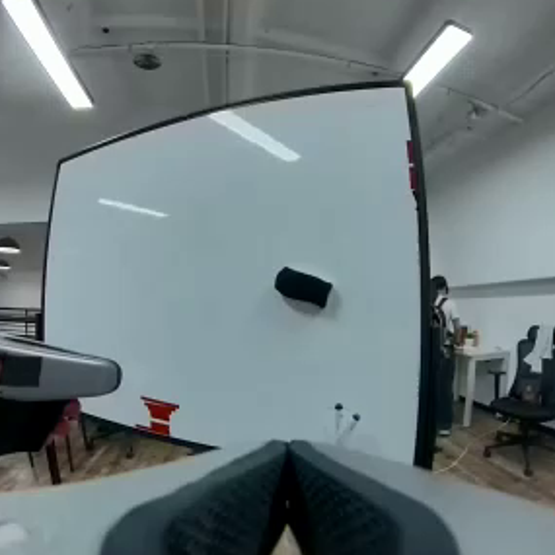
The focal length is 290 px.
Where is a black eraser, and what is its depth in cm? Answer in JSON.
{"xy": [306, 289], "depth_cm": 60.4}
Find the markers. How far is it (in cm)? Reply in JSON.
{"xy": [353, 421], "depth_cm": 59.8}
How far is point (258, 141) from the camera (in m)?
0.695
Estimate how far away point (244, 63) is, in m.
2.399
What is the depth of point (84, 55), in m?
2.021
